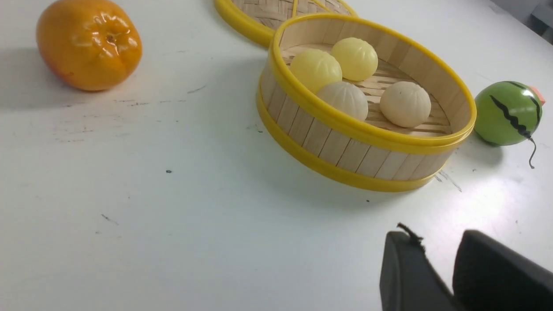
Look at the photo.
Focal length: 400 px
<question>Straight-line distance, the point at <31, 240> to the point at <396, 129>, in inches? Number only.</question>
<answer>12.9</answer>
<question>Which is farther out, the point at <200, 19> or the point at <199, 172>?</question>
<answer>point at <200, 19></answer>
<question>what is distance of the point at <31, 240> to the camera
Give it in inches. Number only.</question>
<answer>10.0</answer>
